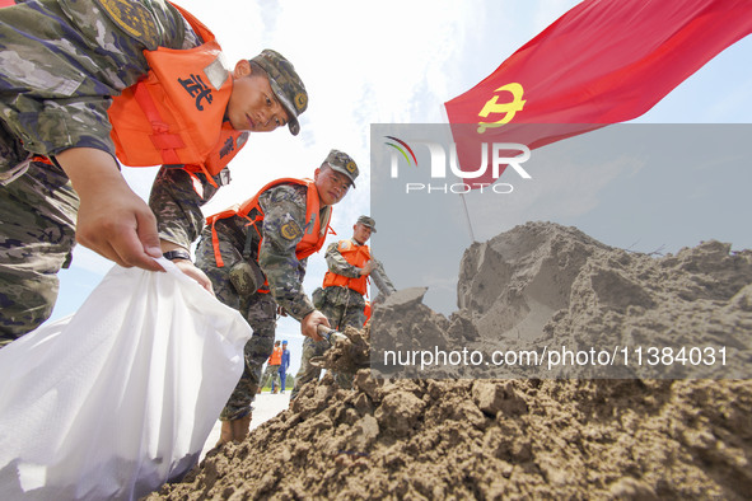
Query: The orange life vest near (311, 218) or pixel (715, 331): which one is nearer the camera?
Result: pixel (715, 331)
Query: The camouflage jacket near (275, 244) or pixel (113, 193): which one is nearer the camera?
Result: pixel (113, 193)
Query: Pixel (169, 312) or the camouflage trousers near (252, 314): which one is nearer the camera?
Result: pixel (169, 312)
Query: Less than 1.1 metres between the lens and pixel (234, 285)?
Result: no
Query: how far is pixel (715, 331) from pixel (113, 193) in real life
Answer in m.
Result: 1.10 metres
